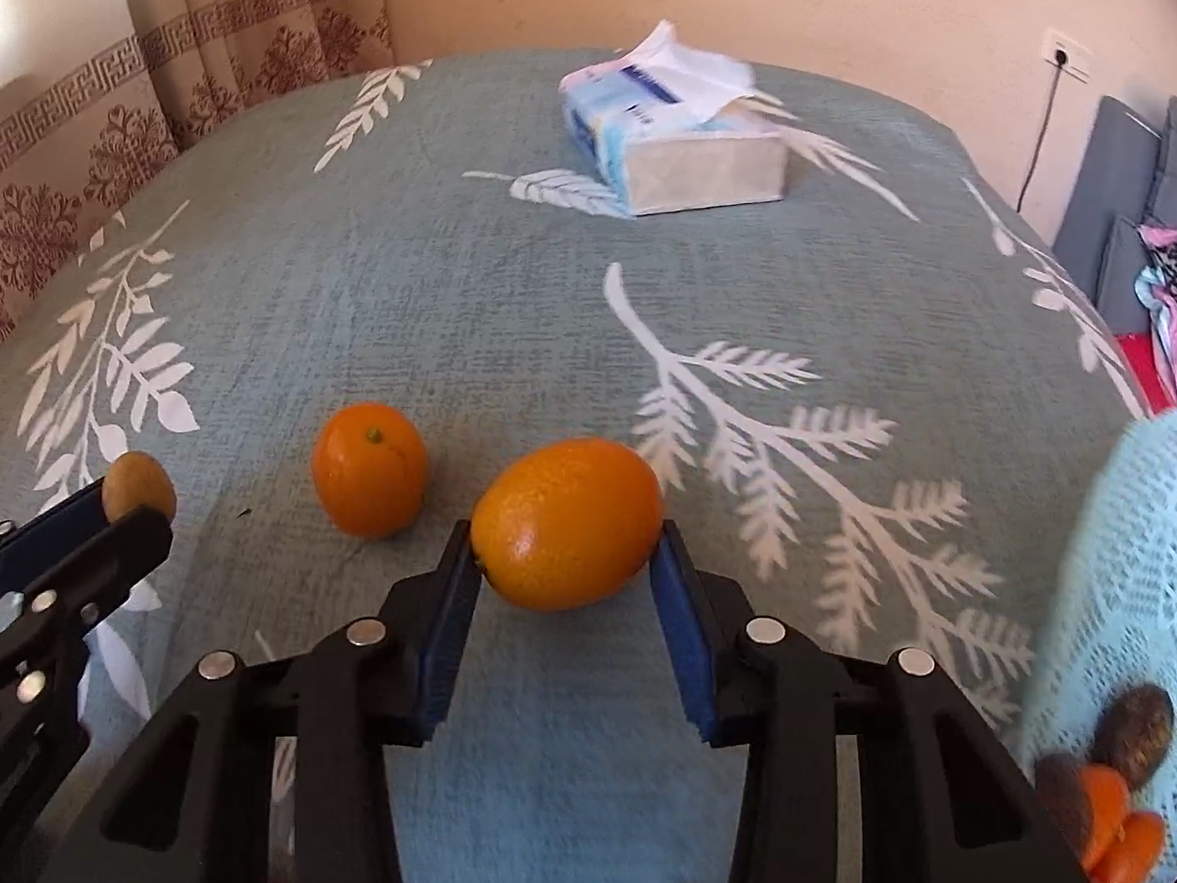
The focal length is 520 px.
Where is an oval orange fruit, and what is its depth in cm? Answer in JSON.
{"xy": [568, 521], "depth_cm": 9.9}
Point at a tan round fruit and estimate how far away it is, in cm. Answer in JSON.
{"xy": [137, 479], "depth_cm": 11.1}
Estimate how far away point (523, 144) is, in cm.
30.1
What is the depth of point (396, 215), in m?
0.26
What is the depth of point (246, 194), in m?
0.31
